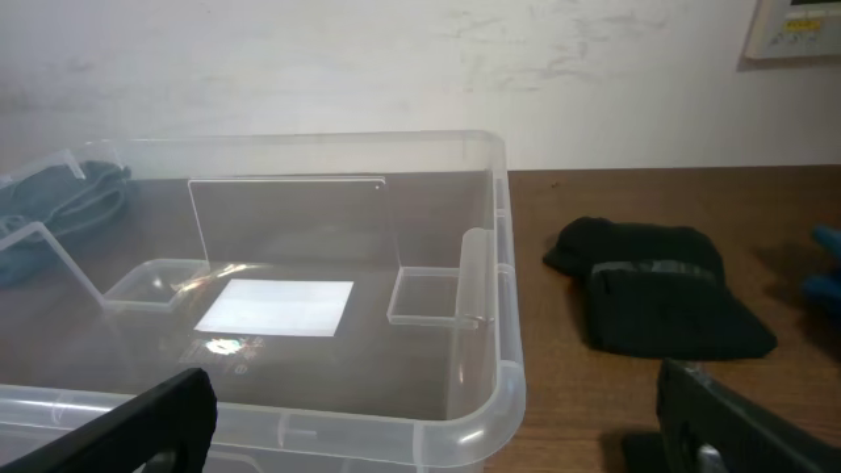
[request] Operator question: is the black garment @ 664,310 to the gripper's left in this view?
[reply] No
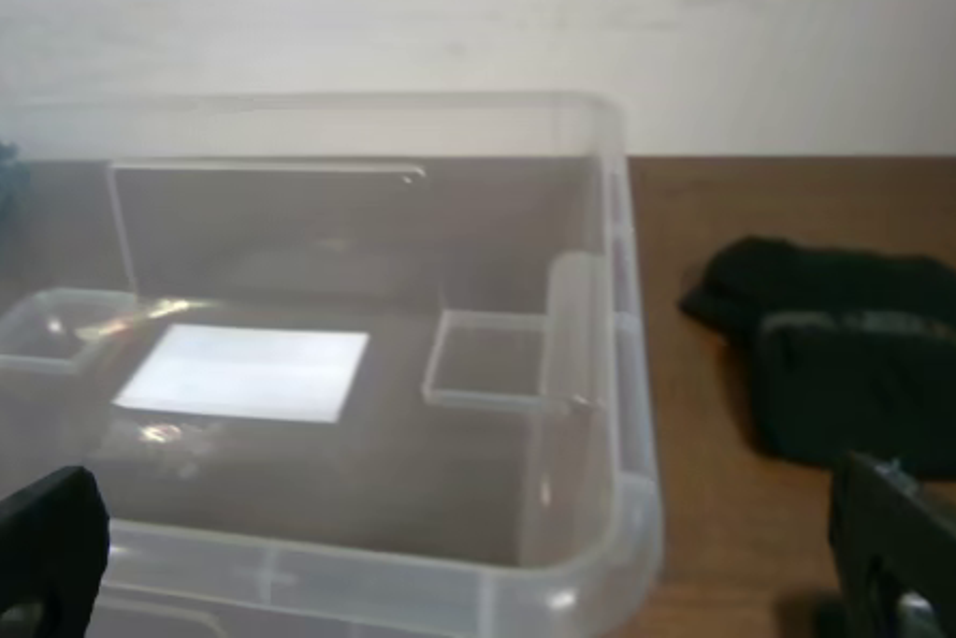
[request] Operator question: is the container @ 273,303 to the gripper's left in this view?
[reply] Yes
